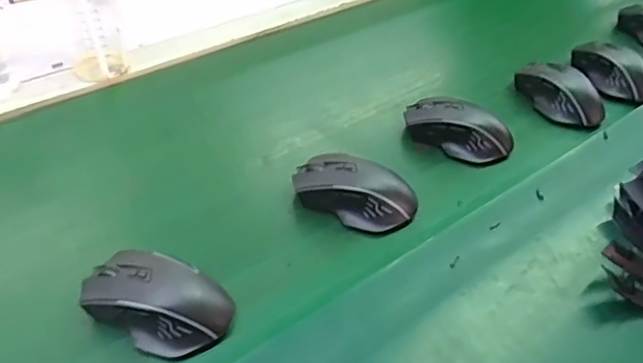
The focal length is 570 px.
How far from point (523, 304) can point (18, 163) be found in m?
0.638

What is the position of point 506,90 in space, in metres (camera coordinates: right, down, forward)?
(0.233, -0.115, 0.715)

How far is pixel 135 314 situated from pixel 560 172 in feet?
1.410

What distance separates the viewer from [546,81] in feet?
2.184

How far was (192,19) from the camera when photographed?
785 millimetres

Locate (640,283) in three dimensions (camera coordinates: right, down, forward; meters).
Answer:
(0.269, 0.086, 0.477)

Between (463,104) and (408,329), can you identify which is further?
(463,104)

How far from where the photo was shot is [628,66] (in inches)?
27.20

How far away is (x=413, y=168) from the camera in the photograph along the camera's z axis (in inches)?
23.46

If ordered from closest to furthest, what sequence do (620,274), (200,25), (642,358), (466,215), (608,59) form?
1. (642,358)
2. (620,274)
3. (466,215)
4. (608,59)
5. (200,25)

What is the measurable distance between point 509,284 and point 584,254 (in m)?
0.084

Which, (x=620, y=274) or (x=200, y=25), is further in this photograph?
(x=200, y=25)

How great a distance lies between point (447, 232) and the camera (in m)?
0.519

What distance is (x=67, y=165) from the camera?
2.505ft

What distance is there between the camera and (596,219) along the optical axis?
550 millimetres

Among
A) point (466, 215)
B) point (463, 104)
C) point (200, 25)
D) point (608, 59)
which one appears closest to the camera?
point (466, 215)

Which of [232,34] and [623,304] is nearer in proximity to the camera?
[623,304]

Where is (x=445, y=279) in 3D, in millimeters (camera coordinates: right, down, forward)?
(103, 81, 471)

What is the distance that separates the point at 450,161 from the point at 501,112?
126 mm

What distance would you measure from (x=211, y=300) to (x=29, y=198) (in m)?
0.452

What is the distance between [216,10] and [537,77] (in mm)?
449

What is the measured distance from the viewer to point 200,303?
1.391 feet

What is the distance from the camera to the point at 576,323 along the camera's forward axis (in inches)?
17.53
